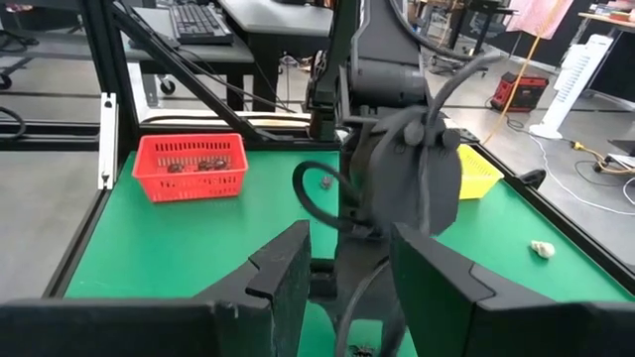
how much further back is the spot at column 500, row 92 compared to the spot at column 579, row 246
Tell me briefly. -> It's 2958 millimeters farther away.
the camera and the spot at column 355, row 42 more than 500 millimeters apart? -> No
the depth at the spot at column 254, row 157? Tell me briefly. -> I'd say 609 millimeters.
quick q: the spot at column 31, row 46 under 1000 millimeters from the cam? -> No
Of the spot at column 536, row 322 and the spot at column 286, row 250, which has the smaller depth? Tell me briefly. -> That would be the spot at column 536, row 322.
Length of the straight line joining the spot at column 579, row 246 and the spot at column 254, row 157? Tell me briefly. -> It comes to 573 millimeters.
